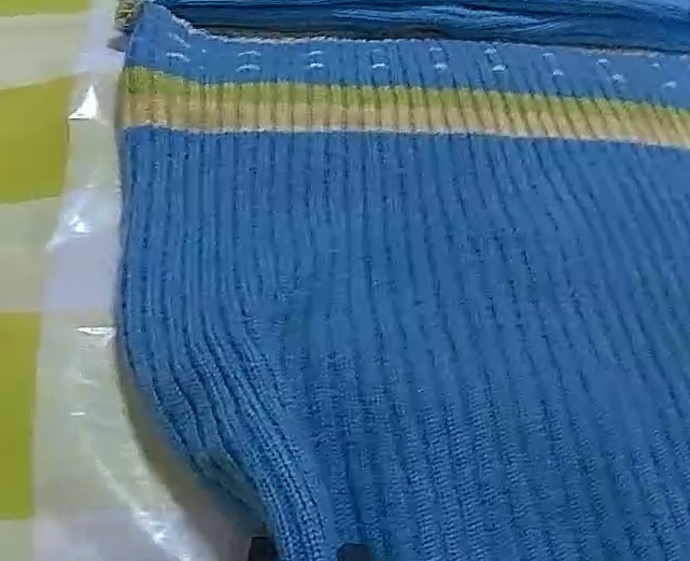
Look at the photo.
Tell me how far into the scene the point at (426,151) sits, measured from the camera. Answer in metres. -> 0.255 metres.
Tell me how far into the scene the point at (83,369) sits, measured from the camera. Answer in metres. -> 0.191 metres.
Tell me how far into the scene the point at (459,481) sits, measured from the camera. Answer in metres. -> 0.175 metres.
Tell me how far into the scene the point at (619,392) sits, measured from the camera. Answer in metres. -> 0.196 metres.
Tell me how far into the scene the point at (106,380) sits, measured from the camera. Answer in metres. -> 0.190 metres.
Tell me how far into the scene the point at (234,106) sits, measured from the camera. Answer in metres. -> 0.261 metres.
